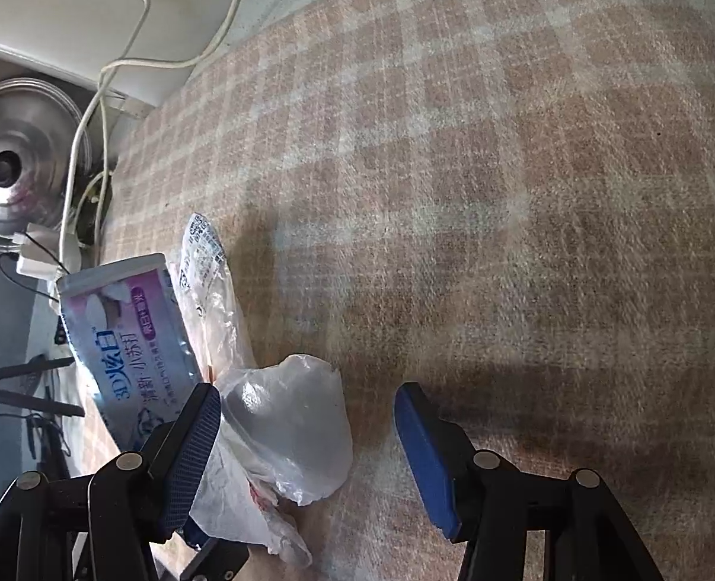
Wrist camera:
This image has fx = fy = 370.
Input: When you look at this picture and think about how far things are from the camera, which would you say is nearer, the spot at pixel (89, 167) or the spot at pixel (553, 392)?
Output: the spot at pixel (553, 392)
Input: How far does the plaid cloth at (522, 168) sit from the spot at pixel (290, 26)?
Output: 8.1 inches
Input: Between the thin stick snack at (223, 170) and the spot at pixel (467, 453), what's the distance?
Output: There isn't a thin stick snack in this view.
